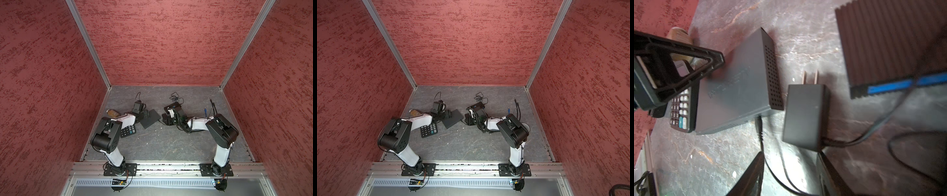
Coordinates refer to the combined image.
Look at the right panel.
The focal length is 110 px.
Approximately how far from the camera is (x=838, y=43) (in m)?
0.113

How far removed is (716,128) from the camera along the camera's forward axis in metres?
0.157

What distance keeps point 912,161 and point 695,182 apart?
0.305 m

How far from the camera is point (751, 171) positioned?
0.240 ft

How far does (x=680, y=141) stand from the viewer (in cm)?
26.8

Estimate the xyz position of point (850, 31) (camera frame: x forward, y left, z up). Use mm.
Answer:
(80, -45, 44)

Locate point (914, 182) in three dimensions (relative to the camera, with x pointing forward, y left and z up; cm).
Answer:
(7.1, -8.1, -5.3)

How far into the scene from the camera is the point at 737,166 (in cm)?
15.4

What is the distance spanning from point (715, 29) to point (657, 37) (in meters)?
0.214

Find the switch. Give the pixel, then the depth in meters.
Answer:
(738,88), 0.142 meters

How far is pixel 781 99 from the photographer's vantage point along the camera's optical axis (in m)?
0.133

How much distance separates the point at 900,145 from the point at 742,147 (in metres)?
0.168

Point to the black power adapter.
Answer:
[804, 115]

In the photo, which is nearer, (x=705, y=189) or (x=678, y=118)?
(x=705, y=189)

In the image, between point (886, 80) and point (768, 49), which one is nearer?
point (886, 80)

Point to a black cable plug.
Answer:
[758, 124]

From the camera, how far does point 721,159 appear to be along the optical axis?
0.576ft

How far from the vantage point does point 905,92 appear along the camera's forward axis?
0.265 feet

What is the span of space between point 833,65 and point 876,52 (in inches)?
1.73
